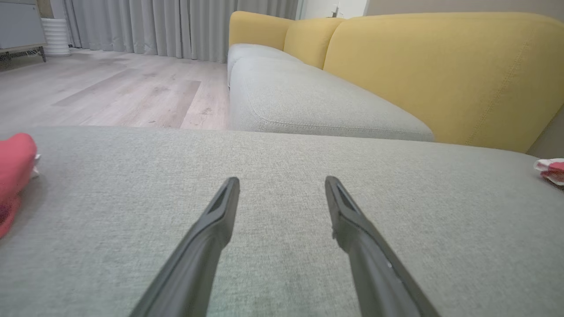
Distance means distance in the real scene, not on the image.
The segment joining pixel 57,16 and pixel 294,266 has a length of 160.6 inches.
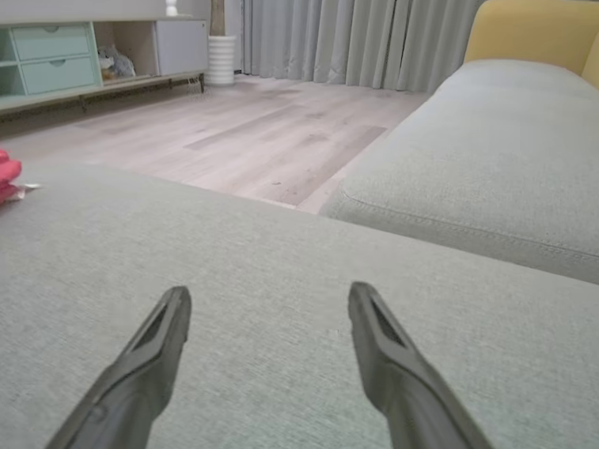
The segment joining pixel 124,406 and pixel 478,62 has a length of 94.4 inches.
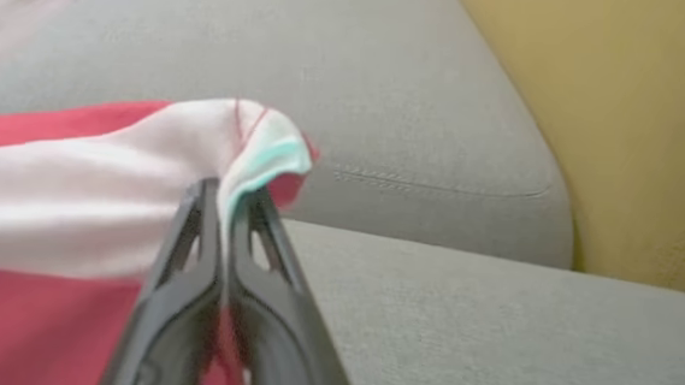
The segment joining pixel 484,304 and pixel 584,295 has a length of 2.6 inches.
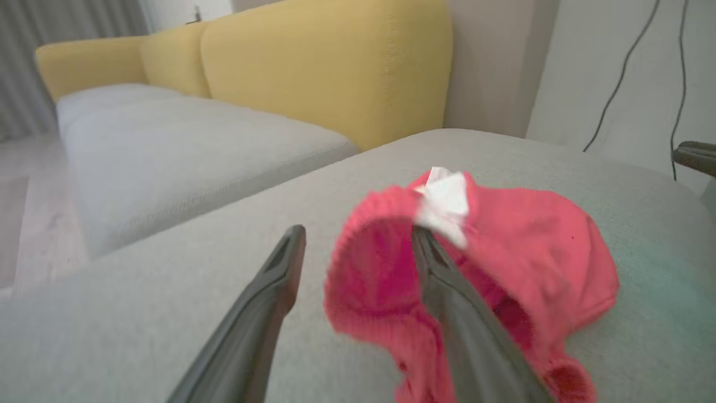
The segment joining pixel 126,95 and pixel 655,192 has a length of 77.7 inches.
